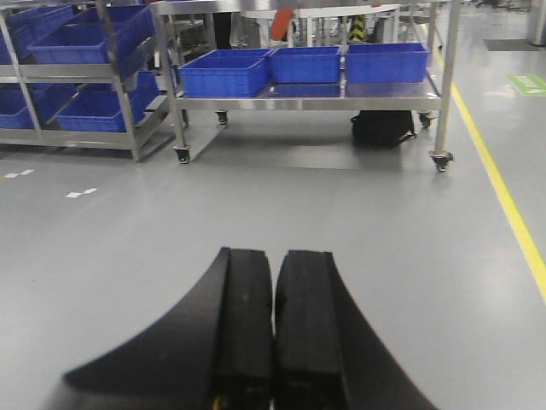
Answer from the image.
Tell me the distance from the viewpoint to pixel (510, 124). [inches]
About 103.8 inches from the camera.
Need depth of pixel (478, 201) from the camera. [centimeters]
It's roughly 185.1 centimeters from the lens.
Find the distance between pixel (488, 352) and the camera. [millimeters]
About 1155 millimeters.
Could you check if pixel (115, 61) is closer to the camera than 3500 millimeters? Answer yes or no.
Yes
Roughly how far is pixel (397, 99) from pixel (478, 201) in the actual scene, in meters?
My estimate is 0.590 meters.
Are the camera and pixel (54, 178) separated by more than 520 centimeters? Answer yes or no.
No
